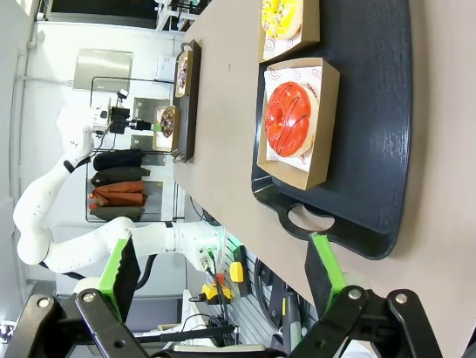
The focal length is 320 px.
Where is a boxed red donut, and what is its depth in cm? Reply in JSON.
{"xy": [302, 86], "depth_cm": 35.6}
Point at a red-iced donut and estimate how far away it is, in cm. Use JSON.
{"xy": [292, 109], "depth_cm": 36.8}
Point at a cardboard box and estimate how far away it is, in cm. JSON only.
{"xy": [297, 178], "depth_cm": 36.2}
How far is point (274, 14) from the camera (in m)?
0.411
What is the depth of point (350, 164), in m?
0.315
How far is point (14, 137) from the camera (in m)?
3.691
